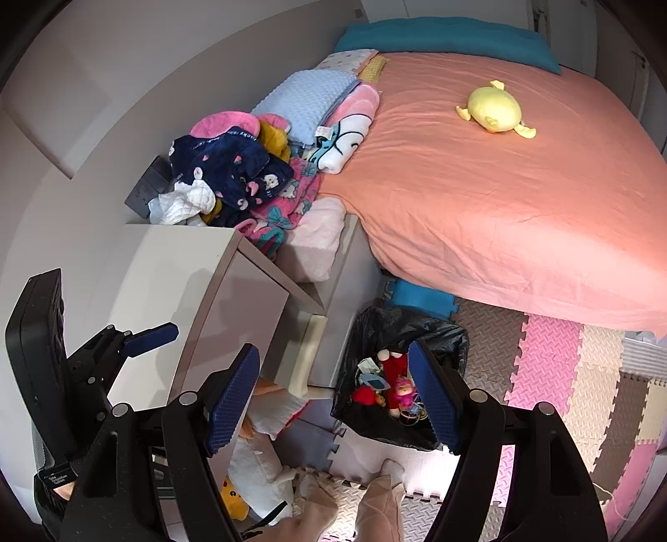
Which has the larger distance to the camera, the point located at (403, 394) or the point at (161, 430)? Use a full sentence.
Of the two, the point located at (403, 394) and the point at (161, 430), the farther is the point located at (403, 394).
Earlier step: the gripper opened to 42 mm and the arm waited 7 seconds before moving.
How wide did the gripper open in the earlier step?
The gripper opened to 42 mm.
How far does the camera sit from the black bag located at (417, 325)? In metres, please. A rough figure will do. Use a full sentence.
The camera sees the black bag located at (417, 325) at a depth of 0.66 meters.
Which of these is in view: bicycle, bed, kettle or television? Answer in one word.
Bed
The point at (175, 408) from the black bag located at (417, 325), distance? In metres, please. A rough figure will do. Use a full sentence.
The point at (175, 408) and the black bag located at (417, 325) sit about 0.66 meters from each other.
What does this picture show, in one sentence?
A bedroom seen from above, with a bed under an orange-pink cover, a pile of clothes, a black bag of toys and a foam-tile floor, with black gripper parts in the foreground.
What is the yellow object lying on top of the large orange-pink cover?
A plush toy
